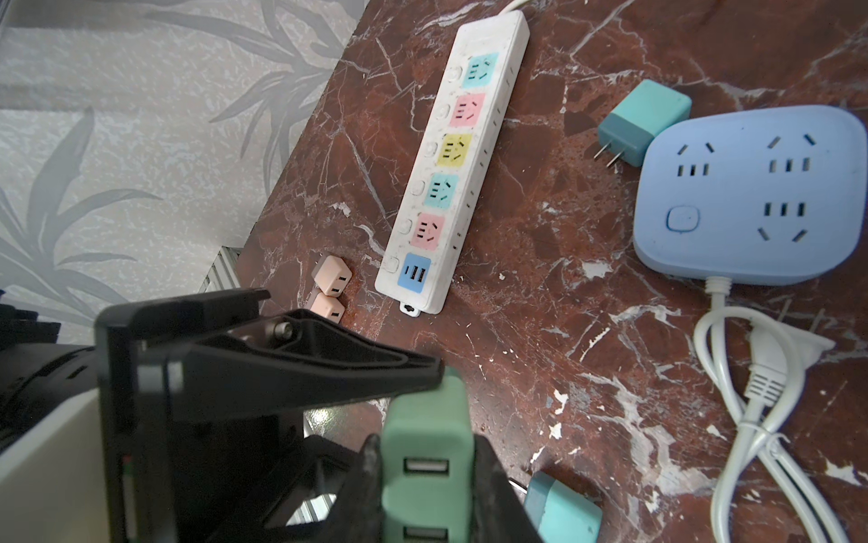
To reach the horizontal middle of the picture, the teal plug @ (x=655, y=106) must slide left.
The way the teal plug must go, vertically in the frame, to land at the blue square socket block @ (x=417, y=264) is down.
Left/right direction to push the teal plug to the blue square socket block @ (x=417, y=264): left.
